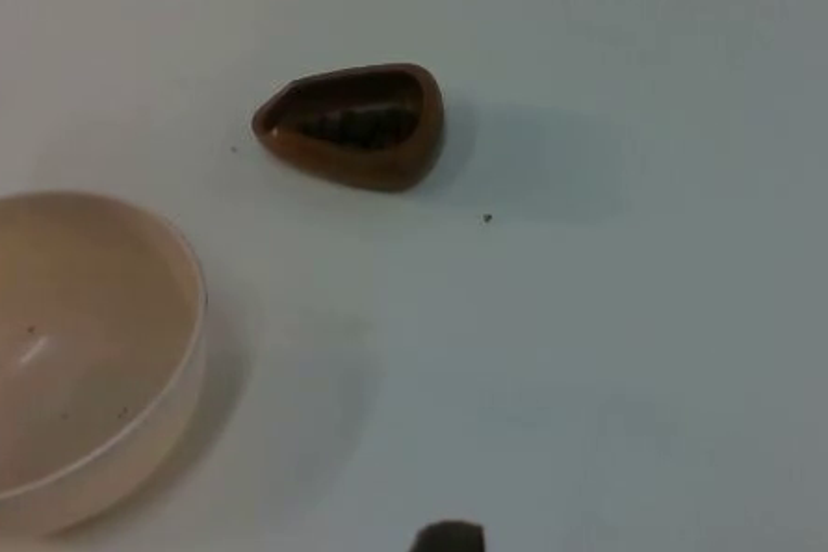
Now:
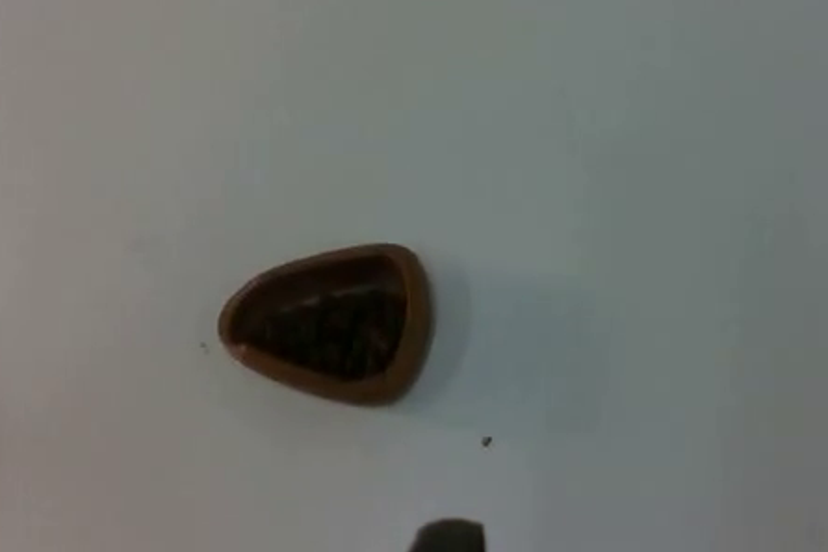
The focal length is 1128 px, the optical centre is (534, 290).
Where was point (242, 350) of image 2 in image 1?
[272, 134]
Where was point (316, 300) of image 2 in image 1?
[340, 112]
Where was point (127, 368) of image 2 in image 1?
[162, 162]
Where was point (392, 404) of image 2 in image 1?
[403, 191]
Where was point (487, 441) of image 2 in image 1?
[488, 217]
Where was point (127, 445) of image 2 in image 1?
[157, 214]
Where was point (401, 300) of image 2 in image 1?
[416, 112]
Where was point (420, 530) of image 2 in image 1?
[424, 277]
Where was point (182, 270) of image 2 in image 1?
[219, 98]
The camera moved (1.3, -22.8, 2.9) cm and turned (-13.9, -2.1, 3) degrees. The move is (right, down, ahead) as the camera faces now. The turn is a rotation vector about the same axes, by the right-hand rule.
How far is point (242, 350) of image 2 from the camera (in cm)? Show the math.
In image 1: (272, 134)
Lens distortion: small
Without the rotation = (272, 134) rotated by (13.9, 2.1, -3) degrees = (284, -144)
Shift in y = -144 − 350 = -494 px
Pixels from centre = -144 − 290 = -434 px
Depth = (focal length × move down − pixels from centre × move ahead) / shift = (1128 × (-22.8) − (-434) × 2.9) / (-494) = (-25718.4 − (-1258.6)) / (-494) = -24459.8 / (-494) = 49.5 cm
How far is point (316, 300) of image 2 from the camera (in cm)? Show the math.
In image 1: (340, 112)
Lens distortion: small
Without the rotation = (340, 112) rotated by (13.9, 2.1, -3) degrees = (353, -173)
Shift in y = -173 − 300 = -473 px
Pixels from centre = -173 − 290 = -463 px
Depth = (focal length × move down − pixels from centre × move ahead) / shift = (1128 × (-22.8) − (-463) × 2.9) / (-473) = (-25718.4 − (-1342.7)) / (-473) = -24375.7 / (-473) = 51.5 cm
